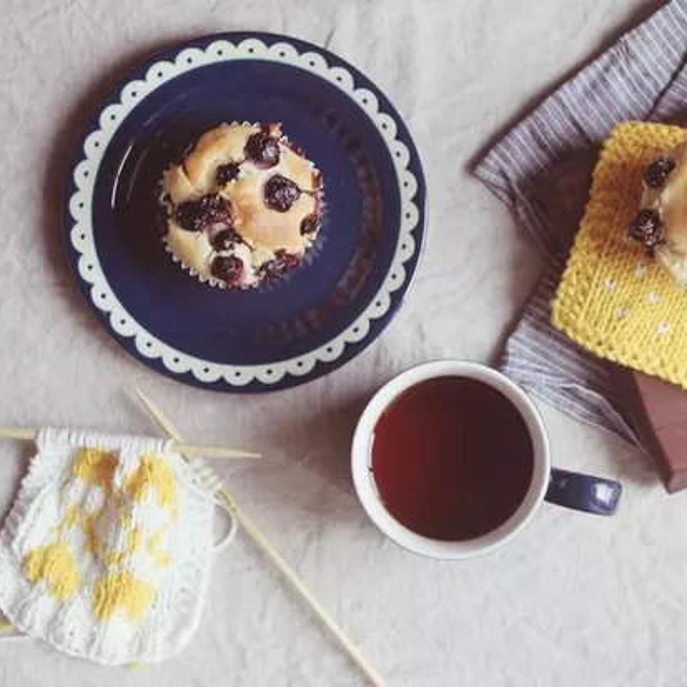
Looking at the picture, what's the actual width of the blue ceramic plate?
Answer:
About 6.5 inches.
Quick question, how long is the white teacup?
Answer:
About 4.7 inches.
